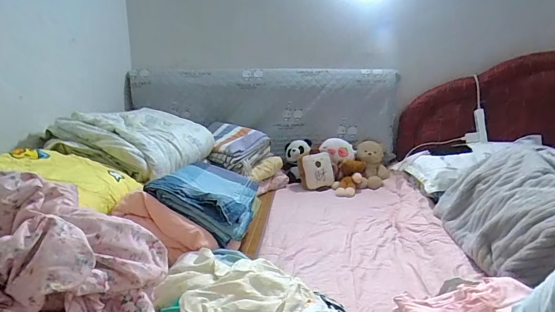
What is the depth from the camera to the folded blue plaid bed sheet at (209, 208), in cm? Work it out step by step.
Edge pixels: (157, 179), (241, 240)
True size across the line of sight ≈ 32.5 cm
Size in the image = √((241 - 157)² + (240 - 179)²) = 104 px
Focal length ≈ 350 px
Distance = focal length × true size / size in the image = 350 × 32.5 / 104 = 109.4 cm
